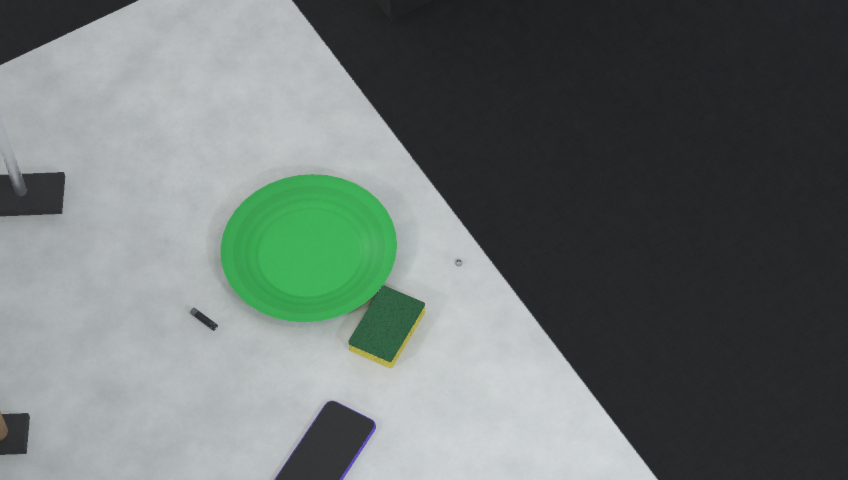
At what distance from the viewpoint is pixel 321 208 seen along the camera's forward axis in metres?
2.807

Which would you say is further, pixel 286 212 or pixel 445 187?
pixel 445 187

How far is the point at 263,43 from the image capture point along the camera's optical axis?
9.789 feet

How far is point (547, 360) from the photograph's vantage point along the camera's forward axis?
2667mm

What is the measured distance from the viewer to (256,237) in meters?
2.781

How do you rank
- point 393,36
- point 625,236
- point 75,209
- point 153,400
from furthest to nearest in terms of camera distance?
point 393,36 → point 625,236 → point 75,209 → point 153,400

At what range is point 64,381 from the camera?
2.668m

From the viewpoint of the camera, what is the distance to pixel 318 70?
295.2cm

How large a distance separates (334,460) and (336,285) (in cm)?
27.4

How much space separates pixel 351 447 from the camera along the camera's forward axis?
259.3 centimetres

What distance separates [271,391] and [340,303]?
158 mm

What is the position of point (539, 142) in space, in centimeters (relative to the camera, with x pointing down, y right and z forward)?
(-18.9, 22.3, 380.2)

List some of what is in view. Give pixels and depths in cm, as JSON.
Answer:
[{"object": "plate", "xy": [308, 248], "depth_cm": 277.2}]

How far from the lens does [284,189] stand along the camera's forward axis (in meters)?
2.813

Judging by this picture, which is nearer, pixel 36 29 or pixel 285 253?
pixel 285 253

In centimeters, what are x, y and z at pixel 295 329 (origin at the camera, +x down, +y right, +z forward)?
(12.3, -17.7, 270.4)

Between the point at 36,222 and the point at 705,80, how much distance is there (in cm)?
156.2

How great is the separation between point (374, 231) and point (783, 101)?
1.342m
